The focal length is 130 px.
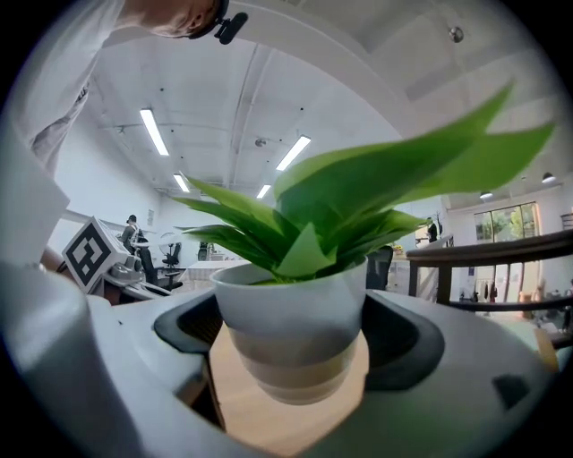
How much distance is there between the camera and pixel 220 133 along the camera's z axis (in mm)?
2451

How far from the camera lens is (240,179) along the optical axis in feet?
15.876

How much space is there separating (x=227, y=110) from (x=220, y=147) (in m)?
1.175

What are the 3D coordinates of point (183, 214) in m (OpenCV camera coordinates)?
(-4.397, -0.479, 4.612)

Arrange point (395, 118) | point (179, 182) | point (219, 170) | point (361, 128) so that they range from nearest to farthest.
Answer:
point (395, 118) → point (361, 128) → point (179, 182) → point (219, 170)

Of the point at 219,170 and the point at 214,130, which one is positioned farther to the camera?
the point at 219,170

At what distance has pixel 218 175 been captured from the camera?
418.5 cm

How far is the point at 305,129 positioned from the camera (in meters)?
2.762

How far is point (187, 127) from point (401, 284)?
5.793 m

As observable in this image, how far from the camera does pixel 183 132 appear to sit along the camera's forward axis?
83.41 inches

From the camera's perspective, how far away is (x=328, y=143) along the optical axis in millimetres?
3299

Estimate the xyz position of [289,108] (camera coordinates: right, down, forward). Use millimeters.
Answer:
(-41, -2293, 2151)

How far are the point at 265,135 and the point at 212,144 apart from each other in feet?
4.304

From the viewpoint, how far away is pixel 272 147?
3.326 meters

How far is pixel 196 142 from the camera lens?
2.523 m

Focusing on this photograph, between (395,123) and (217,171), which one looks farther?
(217,171)

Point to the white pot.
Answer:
(290, 327)

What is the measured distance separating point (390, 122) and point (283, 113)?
2153 millimetres
